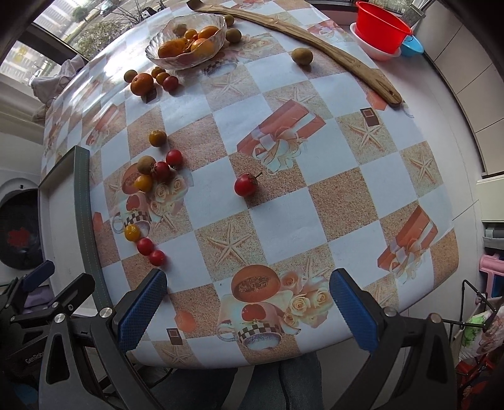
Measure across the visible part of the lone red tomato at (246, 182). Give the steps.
Real span ≈ 2.4 cm
Edges: (242, 197), (249, 173)
Apparent span = √((249 - 242)² + (197 - 173)²) = 25 px
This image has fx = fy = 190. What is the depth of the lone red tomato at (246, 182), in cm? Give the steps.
Depth = focal length · real span / apparent span = 190 · 2.4 / 25 = 18.2 cm
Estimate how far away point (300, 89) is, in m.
0.195
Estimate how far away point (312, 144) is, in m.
0.192
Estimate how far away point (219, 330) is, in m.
0.196
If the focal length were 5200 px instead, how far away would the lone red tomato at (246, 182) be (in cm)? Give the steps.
Depth = focal length · real span / apparent span = 5200 · 2.4 / 25 = 499.2 cm
